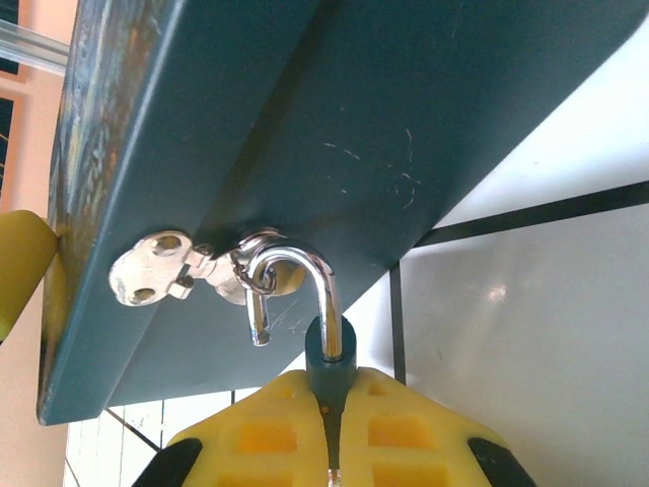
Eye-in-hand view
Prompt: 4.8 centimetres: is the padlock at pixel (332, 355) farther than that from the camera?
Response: yes

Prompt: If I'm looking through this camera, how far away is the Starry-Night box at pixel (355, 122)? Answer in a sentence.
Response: From the viewpoint of this photo, the Starry-Night box at pixel (355, 122) is 6.5 centimetres away.

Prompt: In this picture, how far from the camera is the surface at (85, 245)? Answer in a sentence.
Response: The camera depth at the surface at (85, 245) is 7.4 centimetres.

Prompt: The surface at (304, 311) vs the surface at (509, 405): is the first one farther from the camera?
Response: yes

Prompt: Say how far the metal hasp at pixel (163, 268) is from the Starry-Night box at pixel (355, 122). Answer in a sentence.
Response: In the real scene, the metal hasp at pixel (163, 268) and the Starry-Night box at pixel (355, 122) are separated by 4.2 centimetres, point to point.

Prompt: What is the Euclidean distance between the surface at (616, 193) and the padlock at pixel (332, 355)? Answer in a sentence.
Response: The Euclidean distance from the surface at (616, 193) to the padlock at pixel (332, 355) measures 6.1 centimetres.

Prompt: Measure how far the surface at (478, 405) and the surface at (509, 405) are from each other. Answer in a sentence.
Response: The estimated distance from the surface at (509, 405) to the surface at (478, 405) is 0.7 centimetres.

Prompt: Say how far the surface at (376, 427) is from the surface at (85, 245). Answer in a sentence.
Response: Going straight from the surface at (376, 427) to the surface at (85, 245) covers 6.3 centimetres.

